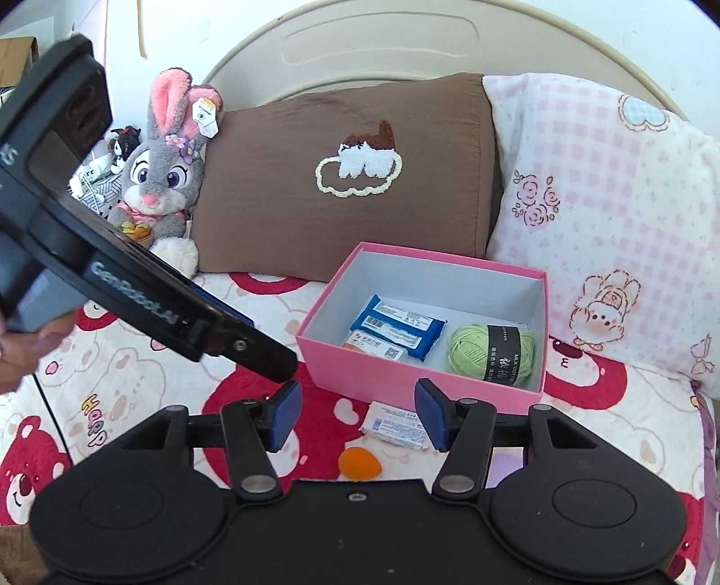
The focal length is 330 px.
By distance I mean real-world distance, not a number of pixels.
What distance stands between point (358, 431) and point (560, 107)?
496 millimetres

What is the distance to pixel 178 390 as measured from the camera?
474 millimetres

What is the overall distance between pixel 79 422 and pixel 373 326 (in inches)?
21.21

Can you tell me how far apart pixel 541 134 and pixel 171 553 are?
1.594ft

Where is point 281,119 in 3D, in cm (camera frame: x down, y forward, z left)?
(-37.4, 56.6, 14.5)

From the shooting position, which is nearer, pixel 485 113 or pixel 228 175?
pixel 485 113

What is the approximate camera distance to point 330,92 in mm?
511

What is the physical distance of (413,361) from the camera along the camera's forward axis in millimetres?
468

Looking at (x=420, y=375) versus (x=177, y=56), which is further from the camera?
(x=177, y=56)

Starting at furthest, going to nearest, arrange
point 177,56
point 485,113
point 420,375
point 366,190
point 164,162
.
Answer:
point 177,56
point 164,162
point 366,190
point 485,113
point 420,375

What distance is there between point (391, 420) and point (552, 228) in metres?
0.333

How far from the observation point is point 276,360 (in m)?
0.147

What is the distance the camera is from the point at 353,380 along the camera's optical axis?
16.07 inches

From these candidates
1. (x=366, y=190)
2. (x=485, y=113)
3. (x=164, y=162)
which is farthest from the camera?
(x=164, y=162)

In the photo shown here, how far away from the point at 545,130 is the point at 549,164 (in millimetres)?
47

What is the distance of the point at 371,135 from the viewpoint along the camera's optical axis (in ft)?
1.528

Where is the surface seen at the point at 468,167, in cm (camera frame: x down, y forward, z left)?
(-20.1, 41.9, -15.7)

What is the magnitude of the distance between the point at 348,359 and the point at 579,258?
1.113 feet

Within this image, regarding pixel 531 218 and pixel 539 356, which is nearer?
pixel 539 356

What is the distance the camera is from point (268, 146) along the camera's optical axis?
0.572 meters

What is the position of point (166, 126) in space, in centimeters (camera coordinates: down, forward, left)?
(-40.8, 56.6, 41.7)

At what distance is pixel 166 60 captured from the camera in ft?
2.372

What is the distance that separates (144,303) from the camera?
0.312 feet
